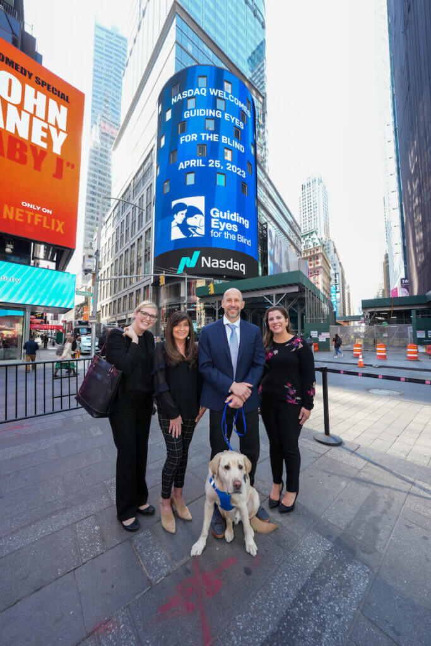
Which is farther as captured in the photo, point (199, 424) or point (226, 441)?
point (199, 424)

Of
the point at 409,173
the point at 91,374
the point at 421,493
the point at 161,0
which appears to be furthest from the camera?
the point at 161,0

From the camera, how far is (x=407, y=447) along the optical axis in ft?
13.3

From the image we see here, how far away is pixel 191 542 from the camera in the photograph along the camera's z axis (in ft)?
7.30

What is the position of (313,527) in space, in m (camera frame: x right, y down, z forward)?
(0.97, 2.00, 2.39)

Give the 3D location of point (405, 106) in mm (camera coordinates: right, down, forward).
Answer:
(29987, -34121, 38469)

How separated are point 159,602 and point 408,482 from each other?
3.20 m

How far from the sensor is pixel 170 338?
2.48 meters

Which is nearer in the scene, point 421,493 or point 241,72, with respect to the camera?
point 421,493

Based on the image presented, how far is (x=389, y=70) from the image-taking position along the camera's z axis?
74.8 meters

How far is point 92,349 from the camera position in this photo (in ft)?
51.5

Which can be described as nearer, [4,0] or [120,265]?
[4,0]

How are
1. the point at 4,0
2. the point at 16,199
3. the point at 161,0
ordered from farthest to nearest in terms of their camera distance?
1. the point at 161,0
2. the point at 4,0
3. the point at 16,199

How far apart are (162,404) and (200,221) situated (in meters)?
29.0

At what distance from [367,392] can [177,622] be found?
27.2 feet

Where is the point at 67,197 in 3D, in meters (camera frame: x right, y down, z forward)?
(-11.00, -9.34, 18.08)

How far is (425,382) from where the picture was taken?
427 centimetres

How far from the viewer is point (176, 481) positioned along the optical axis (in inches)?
104

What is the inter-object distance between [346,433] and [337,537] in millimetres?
2788

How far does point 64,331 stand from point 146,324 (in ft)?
152

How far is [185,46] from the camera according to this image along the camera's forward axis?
38938mm

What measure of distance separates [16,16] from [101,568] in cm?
4302

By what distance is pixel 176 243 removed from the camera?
93.8 feet
